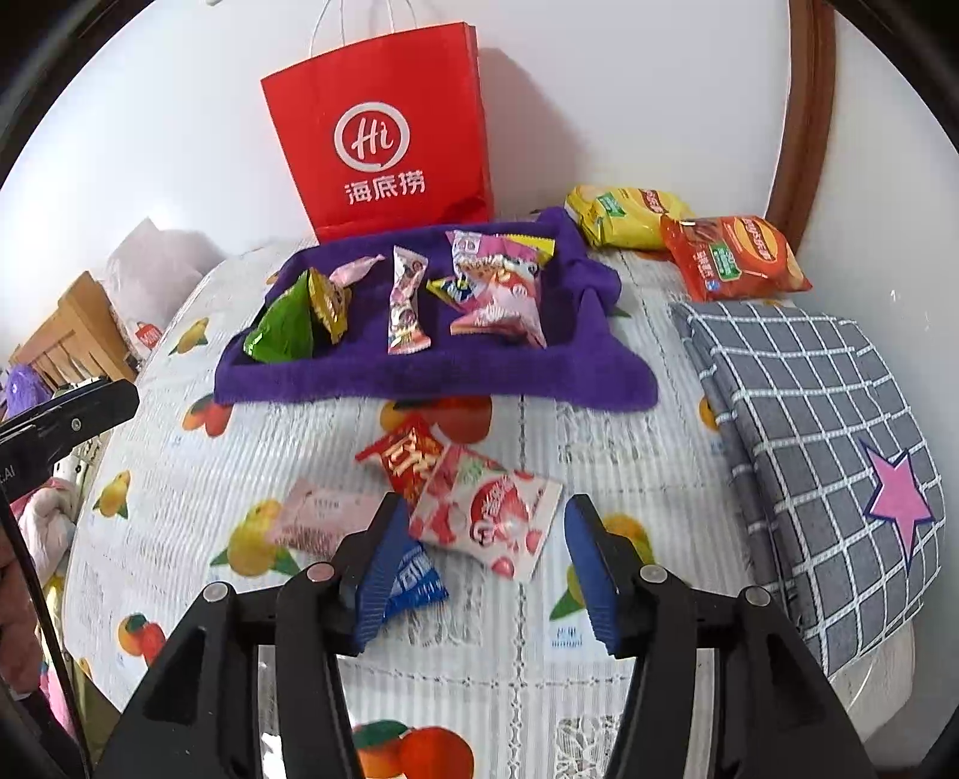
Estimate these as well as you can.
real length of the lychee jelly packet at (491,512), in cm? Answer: 8.0
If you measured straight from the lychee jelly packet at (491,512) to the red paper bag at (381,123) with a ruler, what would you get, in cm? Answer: 38.0
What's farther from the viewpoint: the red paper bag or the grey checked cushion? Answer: red paper bag
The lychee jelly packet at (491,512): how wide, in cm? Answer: 5.7
